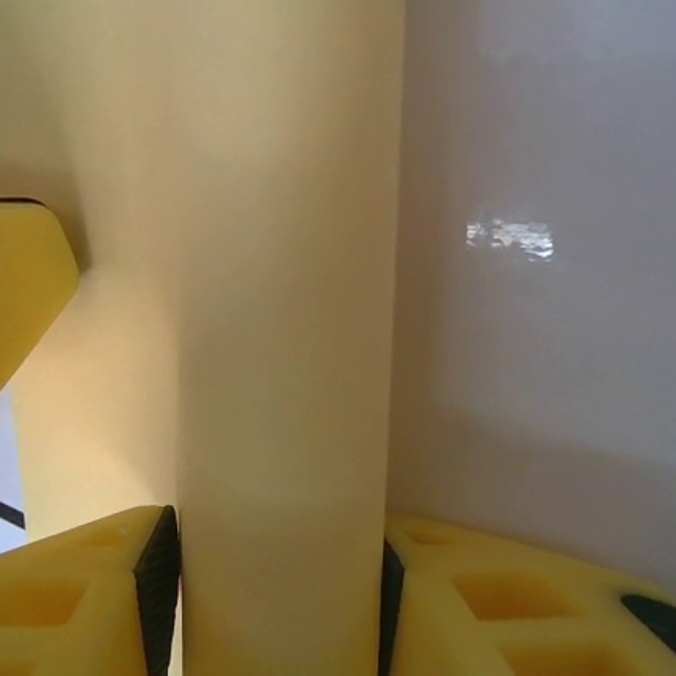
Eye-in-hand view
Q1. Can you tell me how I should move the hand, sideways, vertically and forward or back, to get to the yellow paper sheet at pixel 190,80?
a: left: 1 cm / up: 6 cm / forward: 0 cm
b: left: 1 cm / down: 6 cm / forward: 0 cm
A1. a: left: 1 cm / up: 6 cm / forward: 0 cm

